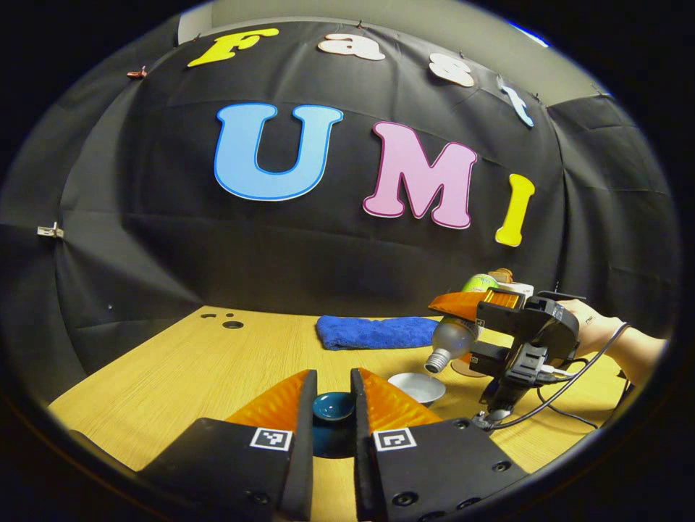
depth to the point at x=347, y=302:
65.6 cm
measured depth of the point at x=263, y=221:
53.9 cm
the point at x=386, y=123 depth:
54.2 cm
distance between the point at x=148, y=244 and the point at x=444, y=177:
87.1 cm
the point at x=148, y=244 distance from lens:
43.9 cm
